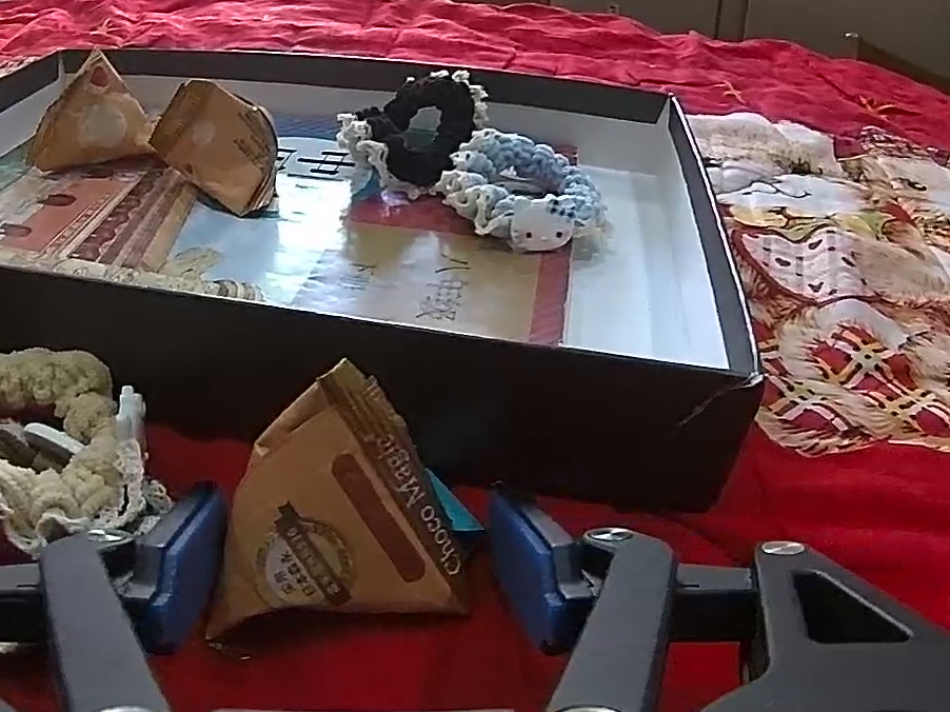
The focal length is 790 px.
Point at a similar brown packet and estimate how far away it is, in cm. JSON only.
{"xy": [340, 521], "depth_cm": 14.2}
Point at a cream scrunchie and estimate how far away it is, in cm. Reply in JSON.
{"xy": [105, 489], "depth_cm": 15.9}
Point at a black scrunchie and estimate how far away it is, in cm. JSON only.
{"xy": [446, 94], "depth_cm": 32.3}
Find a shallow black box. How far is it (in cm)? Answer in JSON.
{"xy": [632, 412], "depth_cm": 16.2}
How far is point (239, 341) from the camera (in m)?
0.18
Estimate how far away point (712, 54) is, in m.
0.53
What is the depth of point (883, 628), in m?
0.07
